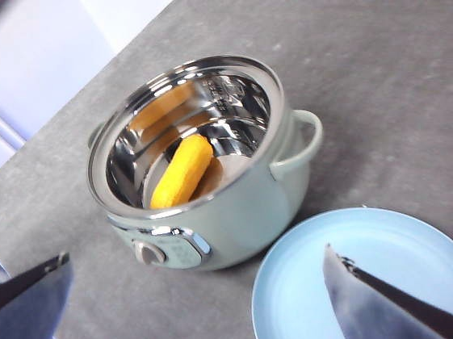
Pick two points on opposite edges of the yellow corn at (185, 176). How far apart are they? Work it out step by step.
Actual size: about 4.2 cm
Opposite edges: (168, 167), (198, 184)
Size in the image = sqrt((198 - 168)^2 + (184 - 167)^2) = 34 px
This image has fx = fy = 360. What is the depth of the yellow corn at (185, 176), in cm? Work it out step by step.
Depth = focal length * actual size / size in the image = 360 * 4.2 / 34 = 44.5 cm
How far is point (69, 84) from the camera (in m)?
1.449
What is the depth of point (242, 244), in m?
0.375
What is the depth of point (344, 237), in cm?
38.4
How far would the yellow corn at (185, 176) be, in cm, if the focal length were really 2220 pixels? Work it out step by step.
Depth = focal length * actual size / size in the image = 2220 * 4.2 / 34 = 274.2 cm
